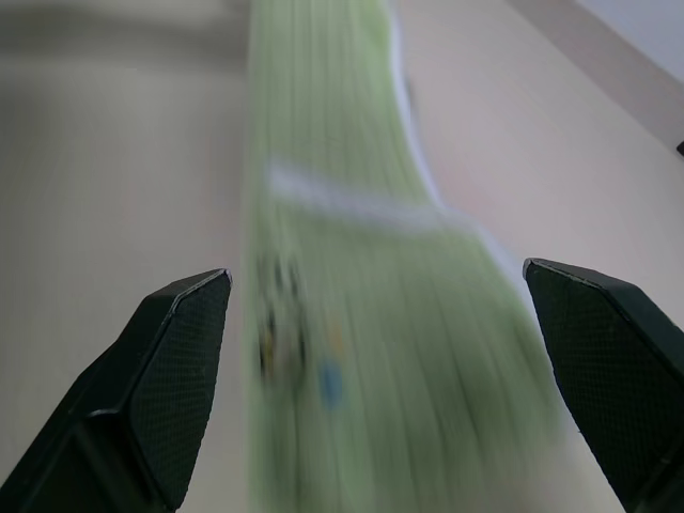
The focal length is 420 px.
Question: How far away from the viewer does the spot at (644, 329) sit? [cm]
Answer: 6.4 cm

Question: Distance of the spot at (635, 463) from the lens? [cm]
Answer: 6.5 cm

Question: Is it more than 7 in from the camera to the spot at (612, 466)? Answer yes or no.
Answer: No

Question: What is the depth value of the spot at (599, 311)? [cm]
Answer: 7.4 cm

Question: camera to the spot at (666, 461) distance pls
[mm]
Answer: 61 mm

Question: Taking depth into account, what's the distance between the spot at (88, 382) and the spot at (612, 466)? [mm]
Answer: 84 mm

